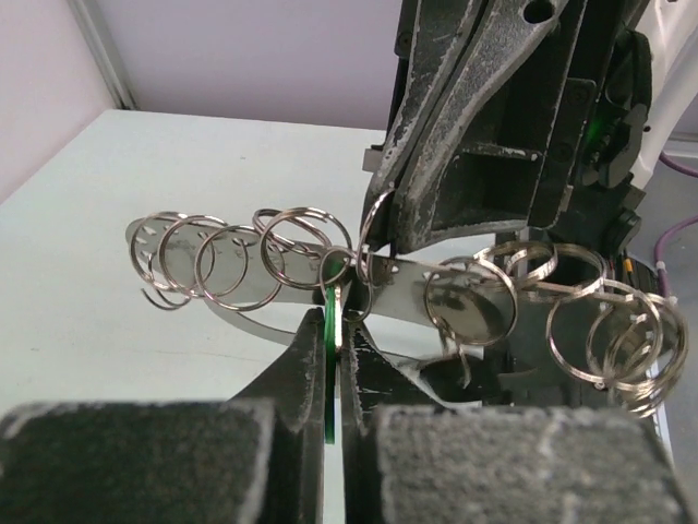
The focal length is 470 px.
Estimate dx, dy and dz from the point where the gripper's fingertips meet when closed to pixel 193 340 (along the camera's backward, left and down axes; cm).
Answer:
(-34.5, 16.1, 6.3)

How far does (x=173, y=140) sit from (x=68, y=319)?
35.5 cm

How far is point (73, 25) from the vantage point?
2.501 ft

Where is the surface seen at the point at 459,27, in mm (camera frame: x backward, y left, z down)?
(-132, -31, -66)

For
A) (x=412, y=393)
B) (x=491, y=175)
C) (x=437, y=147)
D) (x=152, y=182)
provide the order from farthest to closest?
1. (x=152, y=182)
2. (x=491, y=175)
3. (x=437, y=147)
4. (x=412, y=393)

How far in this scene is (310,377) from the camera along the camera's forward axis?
9.0 cm

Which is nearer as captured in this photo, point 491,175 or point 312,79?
point 491,175

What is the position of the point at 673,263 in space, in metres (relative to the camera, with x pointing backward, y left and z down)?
(-0.515, -0.355, 0.002)

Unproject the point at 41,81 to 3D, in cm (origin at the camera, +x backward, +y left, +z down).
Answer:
(-72.1, 48.1, -28.3)

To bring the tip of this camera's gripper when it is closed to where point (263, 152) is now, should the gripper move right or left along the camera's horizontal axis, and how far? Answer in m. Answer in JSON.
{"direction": "left", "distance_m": 0.128}

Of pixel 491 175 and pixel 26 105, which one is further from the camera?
pixel 26 105

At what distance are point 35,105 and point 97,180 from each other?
16.3 centimetres

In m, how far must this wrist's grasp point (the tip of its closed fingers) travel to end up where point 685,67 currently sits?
0.37

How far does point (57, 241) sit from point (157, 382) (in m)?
0.29

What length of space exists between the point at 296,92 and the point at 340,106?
8.0cm

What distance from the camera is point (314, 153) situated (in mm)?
710

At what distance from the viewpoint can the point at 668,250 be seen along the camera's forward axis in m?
0.53

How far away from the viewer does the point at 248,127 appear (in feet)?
2.52

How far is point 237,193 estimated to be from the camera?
2.155ft

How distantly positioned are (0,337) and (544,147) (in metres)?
0.59

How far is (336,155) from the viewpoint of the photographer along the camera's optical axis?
2.298 ft

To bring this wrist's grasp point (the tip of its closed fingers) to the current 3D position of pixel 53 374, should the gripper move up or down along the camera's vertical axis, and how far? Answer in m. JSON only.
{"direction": "down", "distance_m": 0.097}

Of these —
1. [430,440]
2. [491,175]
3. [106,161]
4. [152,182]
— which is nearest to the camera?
[430,440]

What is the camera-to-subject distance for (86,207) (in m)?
0.66

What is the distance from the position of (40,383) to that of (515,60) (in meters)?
0.53

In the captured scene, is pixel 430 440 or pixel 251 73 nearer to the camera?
pixel 430 440

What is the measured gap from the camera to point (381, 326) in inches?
19.33
